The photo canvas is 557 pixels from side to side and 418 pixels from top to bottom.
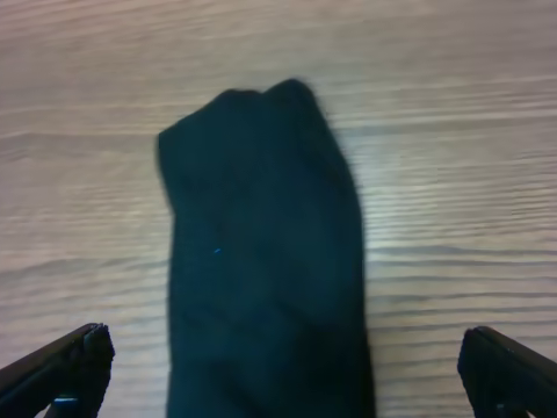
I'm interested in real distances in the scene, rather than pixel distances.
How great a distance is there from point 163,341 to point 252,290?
0.299ft

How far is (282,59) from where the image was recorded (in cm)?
28.5

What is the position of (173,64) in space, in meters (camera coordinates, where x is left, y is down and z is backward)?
(0.083, -0.114, -0.298)

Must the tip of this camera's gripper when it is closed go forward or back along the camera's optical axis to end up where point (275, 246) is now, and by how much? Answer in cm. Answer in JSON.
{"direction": "forward", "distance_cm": 12.0}

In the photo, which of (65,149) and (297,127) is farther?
(65,149)

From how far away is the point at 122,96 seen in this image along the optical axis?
11.78 inches

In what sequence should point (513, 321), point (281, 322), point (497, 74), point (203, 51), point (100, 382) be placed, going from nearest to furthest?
1. point (100, 382)
2. point (281, 322)
3. point (513, 321)
4. point (497, 74)
5. point (203, 51)

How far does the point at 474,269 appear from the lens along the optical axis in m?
0.240

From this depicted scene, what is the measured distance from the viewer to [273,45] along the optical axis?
0.289m

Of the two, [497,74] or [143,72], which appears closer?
[497,74]

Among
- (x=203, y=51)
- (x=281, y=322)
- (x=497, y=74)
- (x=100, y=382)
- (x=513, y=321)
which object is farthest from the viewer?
(x=203, y=51)

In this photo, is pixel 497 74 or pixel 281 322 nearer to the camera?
pixel 281 322

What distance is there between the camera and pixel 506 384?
0.076 m

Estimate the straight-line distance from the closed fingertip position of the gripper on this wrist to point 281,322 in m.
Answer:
0.117

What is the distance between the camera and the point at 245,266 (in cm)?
21.7

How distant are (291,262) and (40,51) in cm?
28.6

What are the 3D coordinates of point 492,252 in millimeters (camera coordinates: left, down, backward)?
(-139, 28, -240)

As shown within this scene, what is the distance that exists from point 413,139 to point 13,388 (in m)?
0.253

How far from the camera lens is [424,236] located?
248 mm

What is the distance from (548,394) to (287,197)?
0.538 feet

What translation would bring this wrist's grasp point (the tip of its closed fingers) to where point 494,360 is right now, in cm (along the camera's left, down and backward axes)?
(-4.5, -0.2, 1.6)

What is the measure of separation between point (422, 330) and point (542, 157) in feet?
0.460

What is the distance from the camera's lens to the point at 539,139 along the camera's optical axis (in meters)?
0.248

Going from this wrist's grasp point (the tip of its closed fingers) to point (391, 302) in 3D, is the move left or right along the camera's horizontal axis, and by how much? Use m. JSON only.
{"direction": "right", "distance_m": 0.072}

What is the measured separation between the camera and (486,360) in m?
0.082

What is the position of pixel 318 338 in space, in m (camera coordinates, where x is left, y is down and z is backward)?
(-0.022, 0.071, -0.208)

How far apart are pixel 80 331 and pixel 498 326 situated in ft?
0.781
